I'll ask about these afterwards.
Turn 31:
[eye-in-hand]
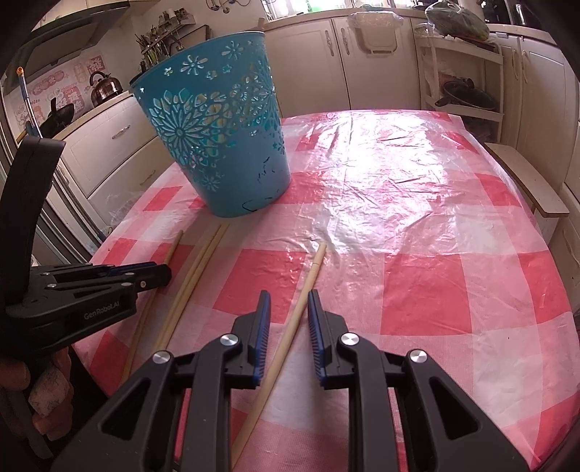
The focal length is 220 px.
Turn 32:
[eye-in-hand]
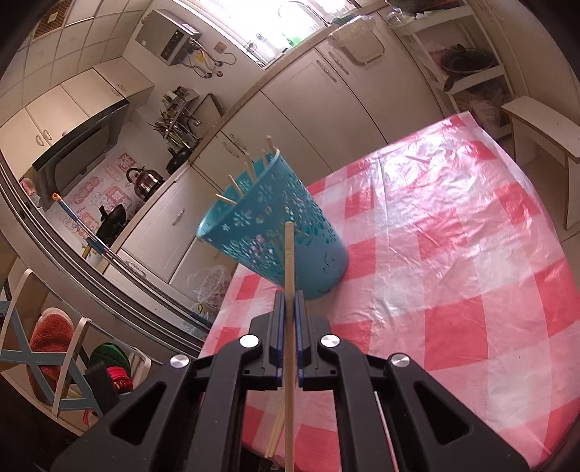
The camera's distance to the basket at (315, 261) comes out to twenty-four centimetres.
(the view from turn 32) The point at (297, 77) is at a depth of eighty-eight centimetres.
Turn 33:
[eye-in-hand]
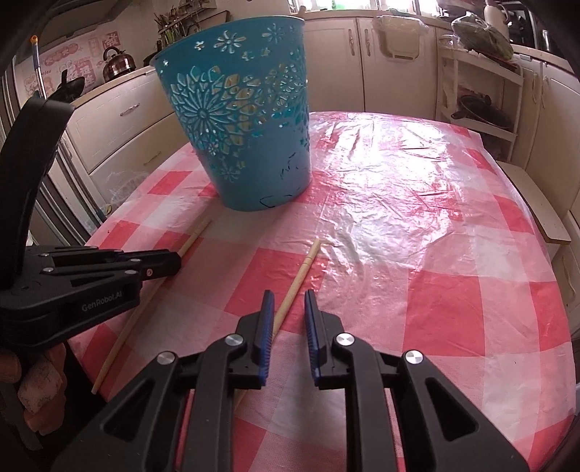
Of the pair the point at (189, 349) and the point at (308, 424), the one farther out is the point at (189, 349).
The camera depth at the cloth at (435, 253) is thirteen centimetres.
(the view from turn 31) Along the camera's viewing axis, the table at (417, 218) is fifteen centimetres out.
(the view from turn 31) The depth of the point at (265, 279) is fifteen centimetres.
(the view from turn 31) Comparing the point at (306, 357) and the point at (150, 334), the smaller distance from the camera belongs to the point at (306, 357).
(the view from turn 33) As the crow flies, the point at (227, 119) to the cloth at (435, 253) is seventeen centimetres.
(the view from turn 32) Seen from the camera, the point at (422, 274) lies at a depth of nineteen centimetres.
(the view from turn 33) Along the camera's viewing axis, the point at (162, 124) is one hundred six centimetres out.
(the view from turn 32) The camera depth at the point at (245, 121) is one hundred thirteen centimetres.
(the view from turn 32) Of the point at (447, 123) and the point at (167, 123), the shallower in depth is the point at (447, 123).
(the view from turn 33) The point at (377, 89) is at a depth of eighty-two centimetres.
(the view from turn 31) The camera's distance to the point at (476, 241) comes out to twelve centimetres.
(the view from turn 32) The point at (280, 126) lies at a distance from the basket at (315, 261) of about one hundred ten centimetres.
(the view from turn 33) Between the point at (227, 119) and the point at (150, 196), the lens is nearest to the point at (227, 119).
